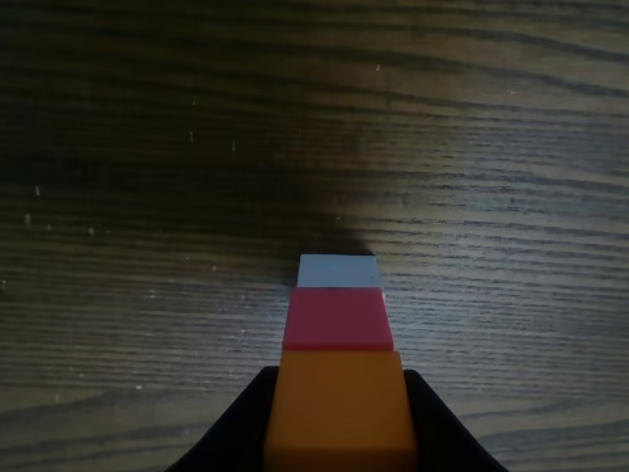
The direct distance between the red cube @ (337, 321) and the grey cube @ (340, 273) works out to 3.3cm.
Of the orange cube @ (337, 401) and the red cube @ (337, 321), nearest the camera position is the orange cube.
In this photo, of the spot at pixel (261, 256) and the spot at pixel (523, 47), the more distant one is the spot at pixel (261, 256).
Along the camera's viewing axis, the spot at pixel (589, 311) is 15.1cm out.
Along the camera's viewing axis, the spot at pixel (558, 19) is 11.9cm out.
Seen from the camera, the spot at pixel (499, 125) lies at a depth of 12.9cm.
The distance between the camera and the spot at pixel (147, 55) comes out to 12.5cm.
